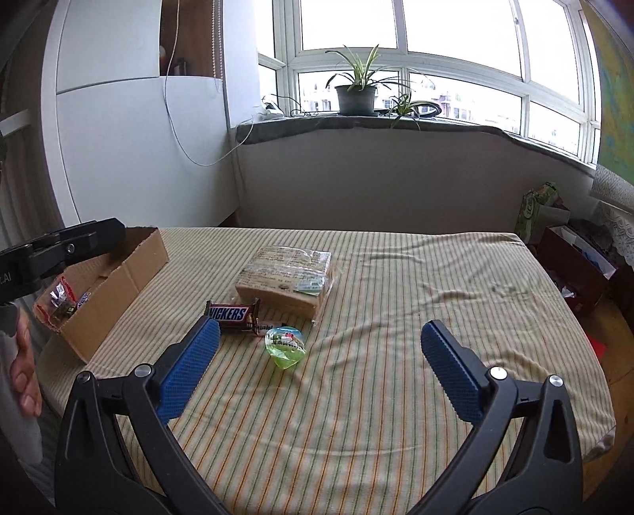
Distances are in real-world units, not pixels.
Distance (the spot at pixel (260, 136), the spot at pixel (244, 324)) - 27.8 in
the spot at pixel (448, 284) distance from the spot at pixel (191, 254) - 16.1 in
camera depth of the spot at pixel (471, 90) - 41.2 in
